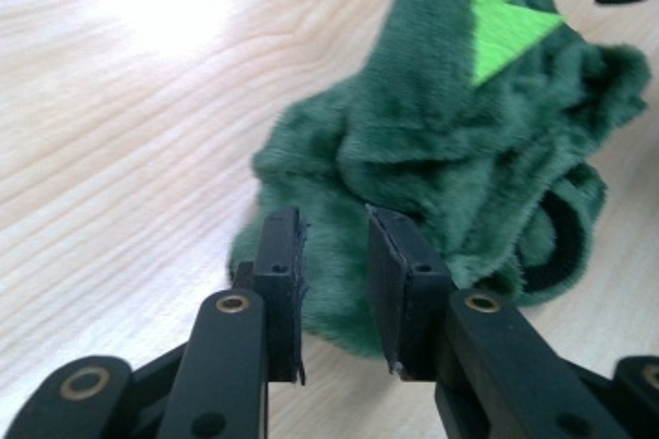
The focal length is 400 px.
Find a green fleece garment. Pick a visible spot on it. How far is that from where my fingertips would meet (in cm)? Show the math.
Where the fingertips would meet: pixel (327, 245), depth ≈ 11.4 cm
Green fleece garment: pixel (413, 142), depth ≈ 13.3 cm
Forward = object depth − fingertip depth = 13.3 − 11.4 = 1.9 cm
Right of the fingertips ≈ 3.0 cm
Down from the fingertips ≈ -3.3 cm
Straight-line distance = √(forward² + right² + down²) = √(1.9² + 3.0² + (-3.3)²) = 4.8 cm
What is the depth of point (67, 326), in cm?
14.9
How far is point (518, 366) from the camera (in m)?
0.056
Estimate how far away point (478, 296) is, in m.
0.073
